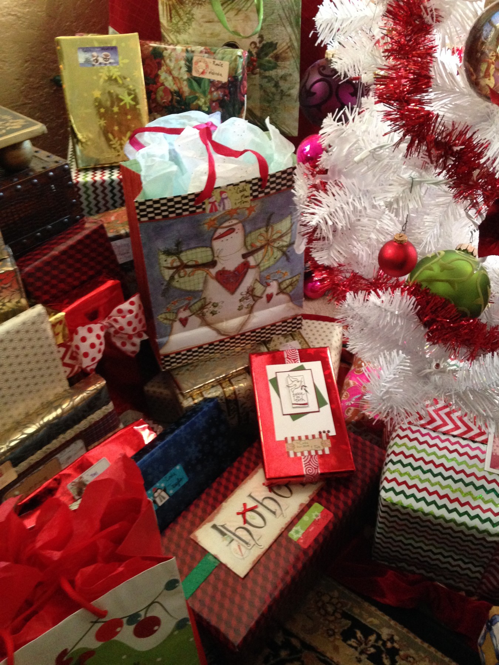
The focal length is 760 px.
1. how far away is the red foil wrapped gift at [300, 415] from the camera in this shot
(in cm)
105 centimeters
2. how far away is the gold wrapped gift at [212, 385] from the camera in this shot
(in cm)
112 centimeters
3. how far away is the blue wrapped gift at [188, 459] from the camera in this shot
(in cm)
103 centimeters
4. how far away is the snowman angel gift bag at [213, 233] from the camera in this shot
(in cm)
102 centimeters
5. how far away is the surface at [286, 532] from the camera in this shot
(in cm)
98 centimeters
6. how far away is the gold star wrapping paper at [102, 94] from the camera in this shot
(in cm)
116 centimeters
